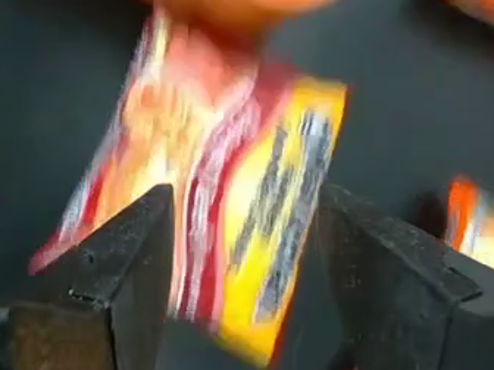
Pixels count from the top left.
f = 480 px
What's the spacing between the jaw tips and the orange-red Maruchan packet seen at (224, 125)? 0.093 m
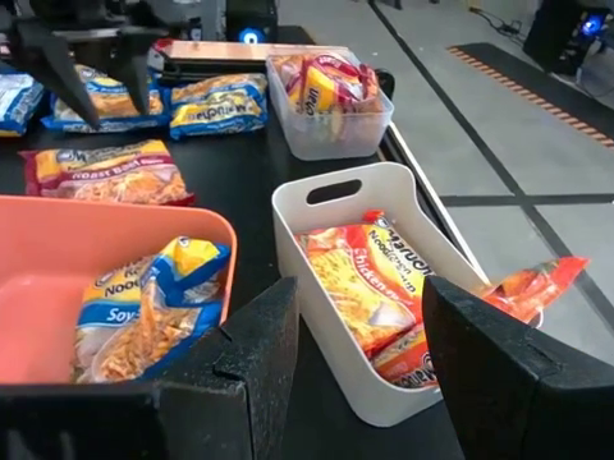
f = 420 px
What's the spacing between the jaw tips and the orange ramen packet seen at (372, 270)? 0.241 m
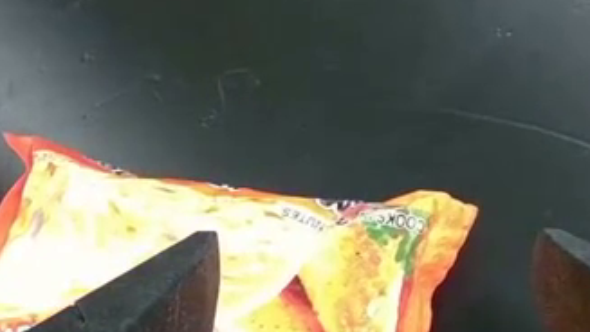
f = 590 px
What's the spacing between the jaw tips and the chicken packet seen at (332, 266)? 0.036 m
